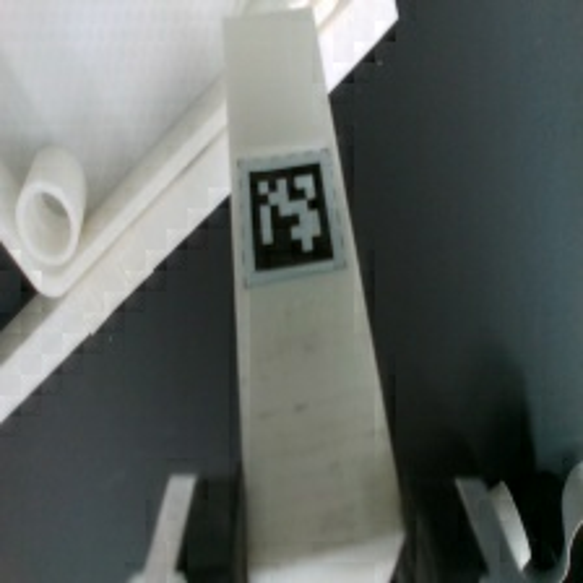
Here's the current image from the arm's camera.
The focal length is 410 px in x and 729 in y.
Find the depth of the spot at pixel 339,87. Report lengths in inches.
About 10.7 in.

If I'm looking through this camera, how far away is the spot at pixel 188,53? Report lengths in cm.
Somewhere near 24.6 cm.

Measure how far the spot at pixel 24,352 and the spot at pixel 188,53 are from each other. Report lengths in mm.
Around 155 mm, point to point.

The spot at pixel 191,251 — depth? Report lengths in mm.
It's roughly 299 mm from the lens.

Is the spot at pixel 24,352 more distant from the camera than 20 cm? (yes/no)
Yes

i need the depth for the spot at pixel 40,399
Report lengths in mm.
Depth: 324 mm.

